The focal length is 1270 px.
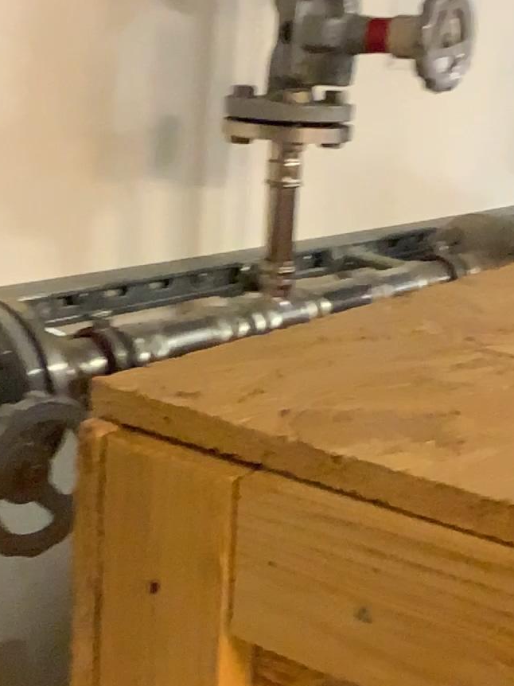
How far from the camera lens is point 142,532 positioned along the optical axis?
0.46m

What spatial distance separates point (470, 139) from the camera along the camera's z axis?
205 cm

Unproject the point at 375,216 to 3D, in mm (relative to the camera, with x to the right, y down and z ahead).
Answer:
(171, -182, 1870)

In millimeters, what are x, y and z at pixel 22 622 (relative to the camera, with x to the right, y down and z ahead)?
(-274, 327, 1466)

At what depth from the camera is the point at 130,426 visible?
1.50ft

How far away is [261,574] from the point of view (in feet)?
1.40

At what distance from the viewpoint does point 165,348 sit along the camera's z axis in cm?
131

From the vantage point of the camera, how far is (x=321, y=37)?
4.45ft

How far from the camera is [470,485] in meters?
0.39

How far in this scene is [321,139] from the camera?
4.77 ft

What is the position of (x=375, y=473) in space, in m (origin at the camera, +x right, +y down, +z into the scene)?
(0.04, 0.04, 0.41)

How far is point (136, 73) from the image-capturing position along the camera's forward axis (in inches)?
56.4
